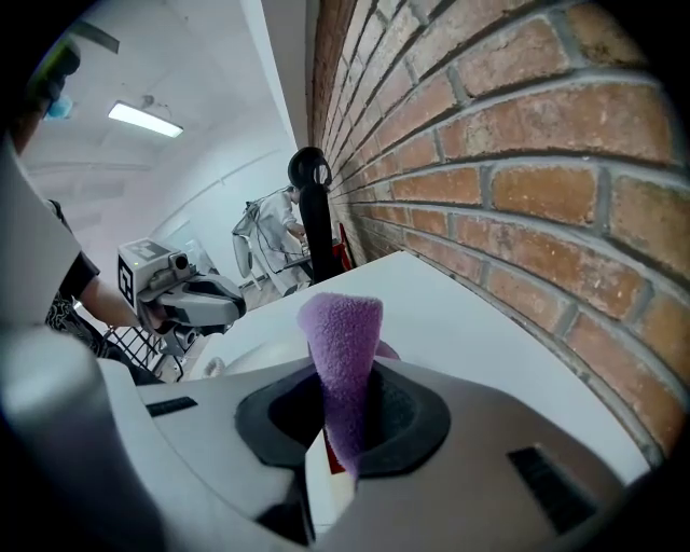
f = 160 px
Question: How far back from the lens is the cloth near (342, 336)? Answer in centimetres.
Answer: 7.6

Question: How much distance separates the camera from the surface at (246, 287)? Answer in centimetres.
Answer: 338.5

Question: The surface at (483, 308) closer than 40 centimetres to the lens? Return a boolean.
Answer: True

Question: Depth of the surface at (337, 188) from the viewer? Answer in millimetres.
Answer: 1003

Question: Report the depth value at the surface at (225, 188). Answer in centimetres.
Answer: 244.6

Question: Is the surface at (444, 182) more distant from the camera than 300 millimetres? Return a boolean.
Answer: False

